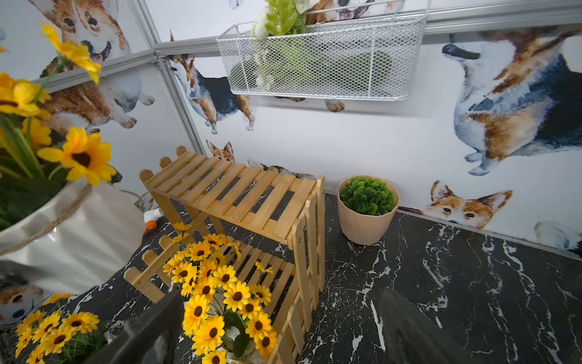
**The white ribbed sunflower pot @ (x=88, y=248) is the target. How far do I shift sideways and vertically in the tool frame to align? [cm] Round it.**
left by 16 cm, down by 3 cm

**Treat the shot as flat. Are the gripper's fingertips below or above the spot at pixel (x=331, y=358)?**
above

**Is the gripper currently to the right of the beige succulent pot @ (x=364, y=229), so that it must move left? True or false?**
false

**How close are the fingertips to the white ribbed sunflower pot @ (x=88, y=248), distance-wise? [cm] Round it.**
18 cm

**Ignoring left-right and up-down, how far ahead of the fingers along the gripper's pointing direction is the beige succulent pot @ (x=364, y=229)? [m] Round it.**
0.31 m

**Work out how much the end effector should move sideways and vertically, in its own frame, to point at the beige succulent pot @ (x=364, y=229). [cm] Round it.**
right by 19 cm, down by 21 cm

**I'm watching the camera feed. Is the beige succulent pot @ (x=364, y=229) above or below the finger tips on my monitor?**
above

